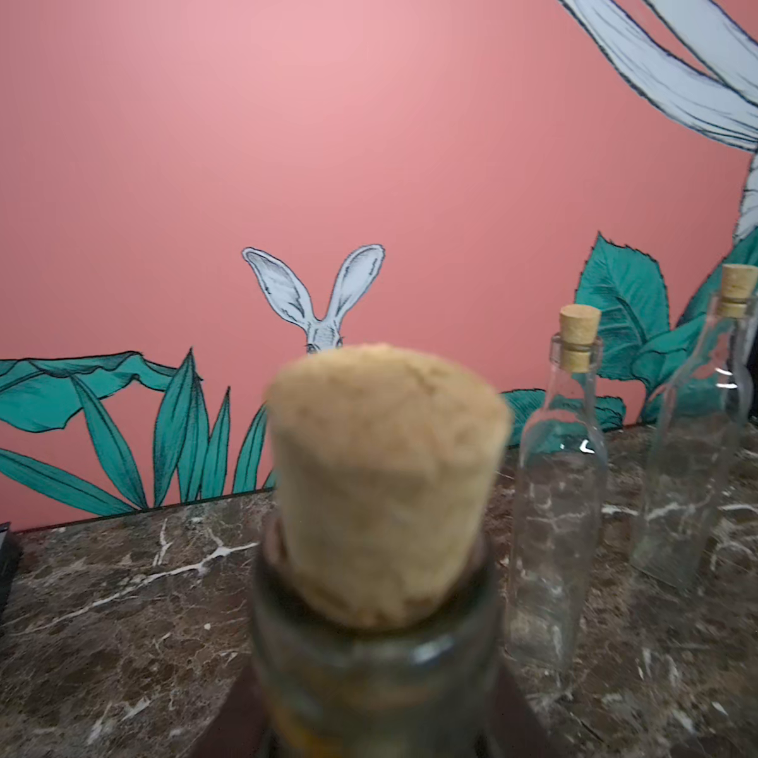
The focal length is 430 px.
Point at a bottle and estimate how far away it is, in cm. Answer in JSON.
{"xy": [705, 393], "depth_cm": 33.5}
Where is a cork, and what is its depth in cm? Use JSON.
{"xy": [739, 277], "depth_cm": 31.5}
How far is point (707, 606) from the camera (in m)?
0.379
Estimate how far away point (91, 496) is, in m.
0.549
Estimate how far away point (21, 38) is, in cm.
38.6
